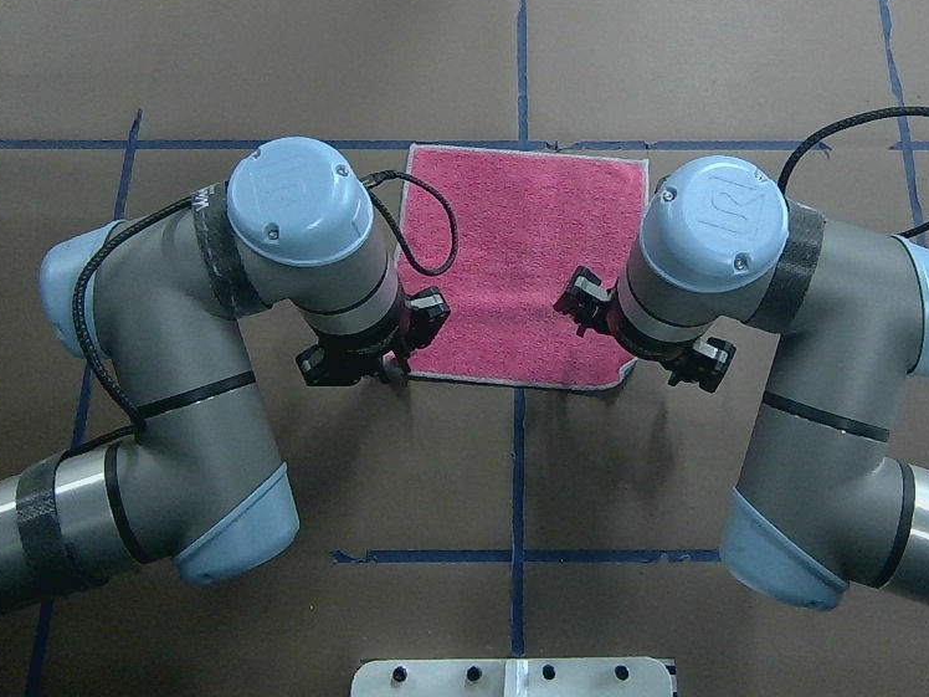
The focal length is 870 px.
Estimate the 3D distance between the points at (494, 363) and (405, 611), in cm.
22.7
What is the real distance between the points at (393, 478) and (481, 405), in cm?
10.2
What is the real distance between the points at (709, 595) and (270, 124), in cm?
62.0
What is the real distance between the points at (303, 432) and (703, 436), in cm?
36.5
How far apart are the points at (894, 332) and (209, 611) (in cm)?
60.0
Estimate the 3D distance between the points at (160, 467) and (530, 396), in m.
0.366
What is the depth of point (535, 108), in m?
0.910
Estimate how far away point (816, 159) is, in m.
0.897
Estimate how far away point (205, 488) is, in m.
0.501
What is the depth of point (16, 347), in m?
0.818
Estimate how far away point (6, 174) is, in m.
0.885
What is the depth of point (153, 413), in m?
0.502
